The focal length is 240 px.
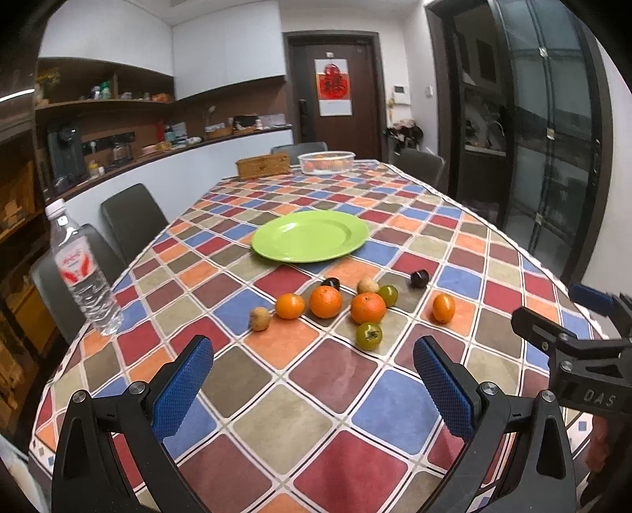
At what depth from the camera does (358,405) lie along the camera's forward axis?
18.8 centimetres

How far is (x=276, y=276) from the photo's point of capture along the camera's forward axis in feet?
1.221

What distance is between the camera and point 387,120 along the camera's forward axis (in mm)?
2063

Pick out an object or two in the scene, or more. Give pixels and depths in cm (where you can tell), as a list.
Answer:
- brown longan [260, 319]: 26.9 cm
- wicker box [263, 166]: 105.2 cm
- water bottle [82, 272]
- empty green plate [310, 236]: 47.1 cm

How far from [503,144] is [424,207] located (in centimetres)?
287.2

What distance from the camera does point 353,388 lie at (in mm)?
204

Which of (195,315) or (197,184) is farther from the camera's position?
(197,184)

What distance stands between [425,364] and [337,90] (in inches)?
107.03

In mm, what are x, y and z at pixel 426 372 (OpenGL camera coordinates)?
(49, -46, -91)

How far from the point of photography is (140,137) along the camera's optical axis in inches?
58.15

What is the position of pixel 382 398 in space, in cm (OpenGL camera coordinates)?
(6.3, -11.8, -19.1)

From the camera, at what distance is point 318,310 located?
275 mm

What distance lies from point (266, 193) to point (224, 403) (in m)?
0.736

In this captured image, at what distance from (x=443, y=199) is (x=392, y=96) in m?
2.048

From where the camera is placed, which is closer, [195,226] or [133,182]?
[195,226]

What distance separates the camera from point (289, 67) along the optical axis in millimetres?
1659

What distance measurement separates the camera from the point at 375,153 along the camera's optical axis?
7.900ft

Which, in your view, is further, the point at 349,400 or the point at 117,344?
the point at 117,344
